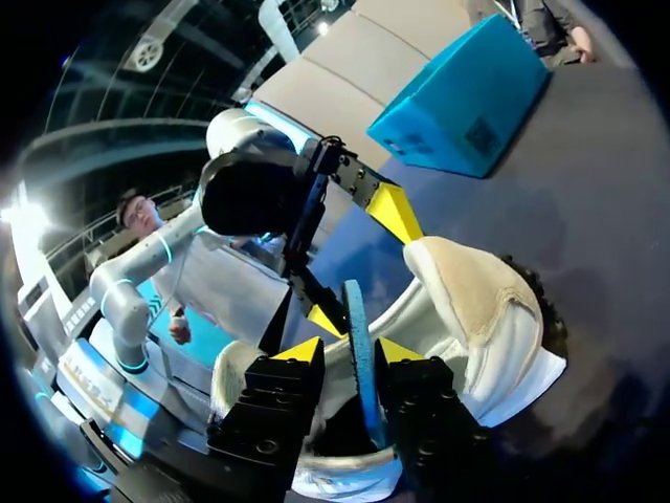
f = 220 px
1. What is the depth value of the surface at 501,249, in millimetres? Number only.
173
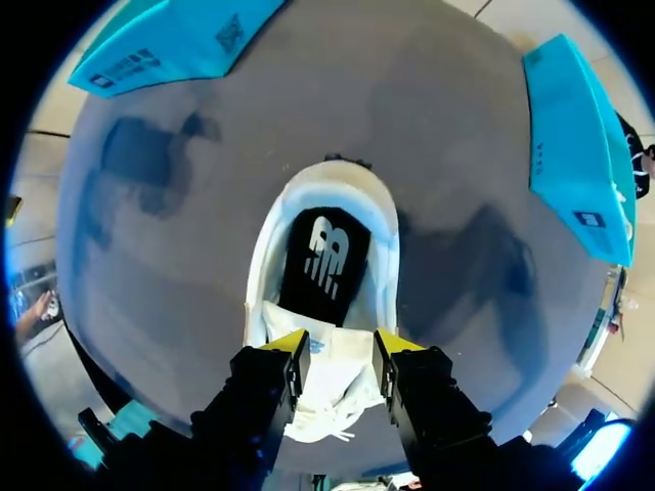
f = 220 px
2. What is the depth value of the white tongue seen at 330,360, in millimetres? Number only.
116
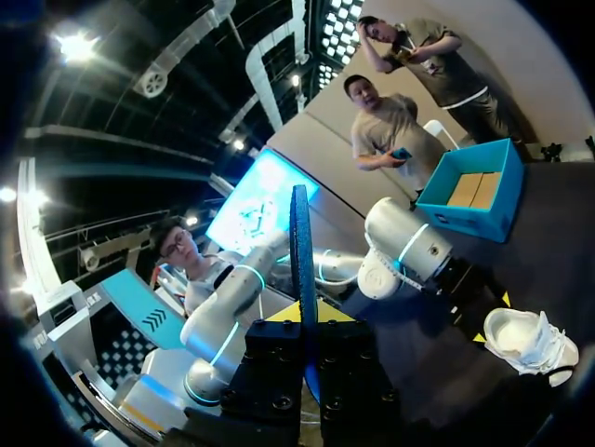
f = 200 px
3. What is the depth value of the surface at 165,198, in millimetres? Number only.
4841
